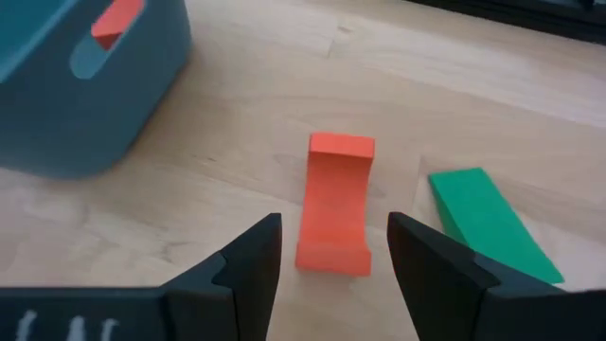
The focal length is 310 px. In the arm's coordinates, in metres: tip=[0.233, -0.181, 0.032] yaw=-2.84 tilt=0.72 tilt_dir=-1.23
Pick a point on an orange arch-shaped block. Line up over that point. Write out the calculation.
Orange arch-shaped block: pixel (335, 201)
Where the gripper would land: (329, 237)
Offset right in the image ≈ 0.003 m
Offset up in the image ≈ 0.017 m
Image right, in the arm's axes = (cos(yaw), sin(yaw)) = (cos(-2.84), sin(-2.84)) = (-0.955, -0.297)
Image up, in the arm's axes = (-sin(yaw), cos(yaw)) = (0.297, -0.955)
Move = offset right × image right + offset up × image up = 0.003 × (-0.955, -0.297) + 0.017 × (0.297, -0.955) = (0.002, -0.017) m
New position = tip + move = (0.233, -0.181) + (0.002, -0.017) = (0.235, -0.198) m
Length of the move = √(0.002² + (-0.017)²) = 0.017 m
Lined up already (within 0.02 m)? 0.017 < 0.02, so yes
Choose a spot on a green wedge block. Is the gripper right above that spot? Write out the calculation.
Green wedge block: pixel (488, 223)
Where the gripper would land: (329, 237)
Offset right in the image ≈ 0.072 m
Offset up in the image ≈ 0.007 m
Image right, in the arm's axes = (cos(yaw), sin(yaw)) = (cos(-2.84), sin(-2.84)) = (-0.955, -0.297)
Image up, in the arm's axes = (-sin(yaw), cos(yaw)) = (0.297, -0.955)
Move = offset right × image right + offset up × image up = 0.072 × (-0.955, -0.297) + 0.007 × (0.297, -0.955) = (-0.067, -0.028) m
New position = tip + move = (0.233, -0.181) + (-0.067, -0.028) = (0.166, -0.209) m
Length of the move = √((-0.067)² + (-0.028)²) = 0.073 m
Lined up (within 0.02 m)? 0.073 ≥ 0.02, so no
